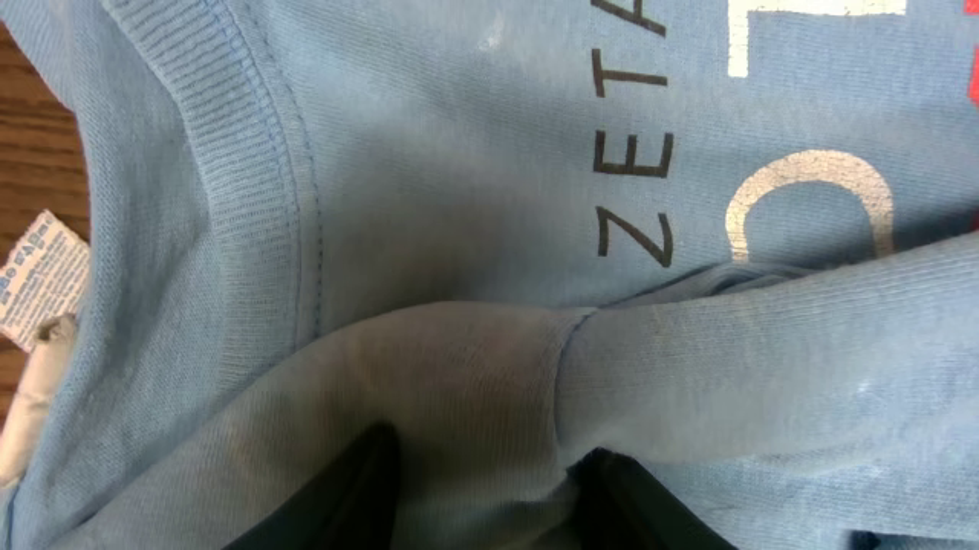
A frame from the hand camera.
Query: how far do the fingers have to go forward to get to the white label located at (46, 269)
(Unit: centimeters) No need to be exact.
Result: 2 cm
Query: On the wrist camera, does the arm need to shift up or down to be pointed dead at the white label located at (46, 269)?
Result: Up
Query: lateral offset of the white label located at (46, 269) from the gripper fingers (centimeters)? No need to be exact.
Result: Left 9 cm
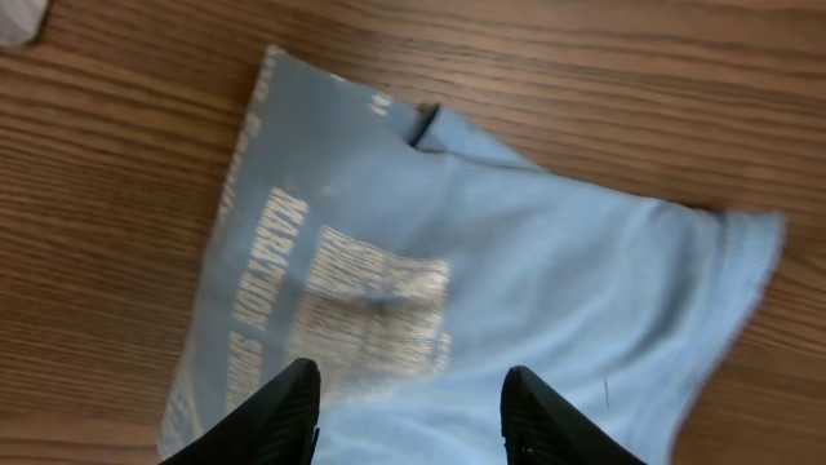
Query: how far do the fingers have to go forward to get to the T-shirt located at (420, 264)
(Unit: centimeters) No need to be exact.
Result: 10 cm
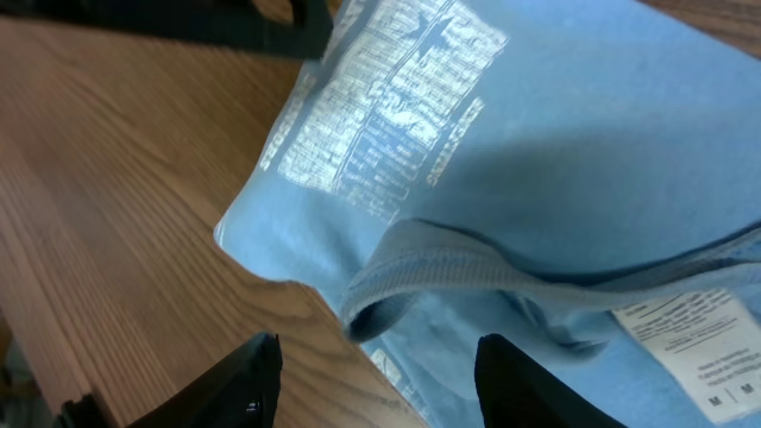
Query: how far do the fingers have to go forward to get to the blue T-shirt located at (527, 131)
(Unit: centimeters) No need to be exact.
Result: 5 cm
